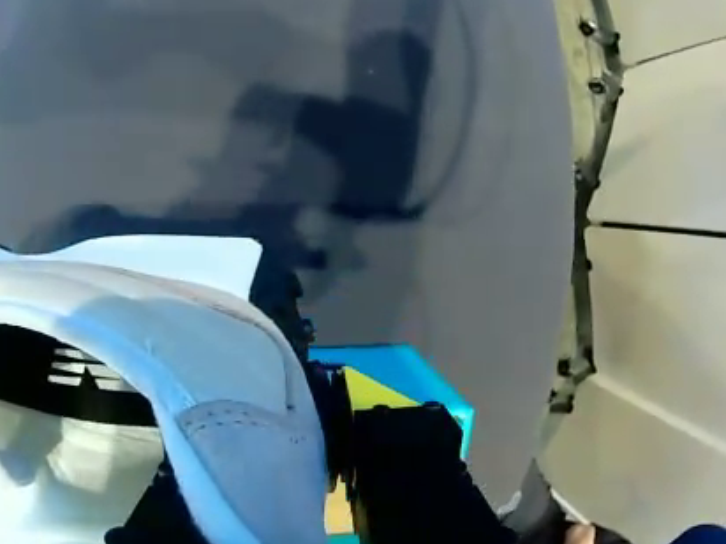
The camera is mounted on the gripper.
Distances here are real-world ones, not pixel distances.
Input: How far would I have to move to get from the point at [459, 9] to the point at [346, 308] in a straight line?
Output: Approx. 373 mm
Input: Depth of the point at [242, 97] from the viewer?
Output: Approx. 318 mm
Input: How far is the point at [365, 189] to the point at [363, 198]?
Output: Approx. 9 mm
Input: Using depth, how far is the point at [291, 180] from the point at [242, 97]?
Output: Approx. 97 mm
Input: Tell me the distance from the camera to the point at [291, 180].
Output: Approx. 344 mm
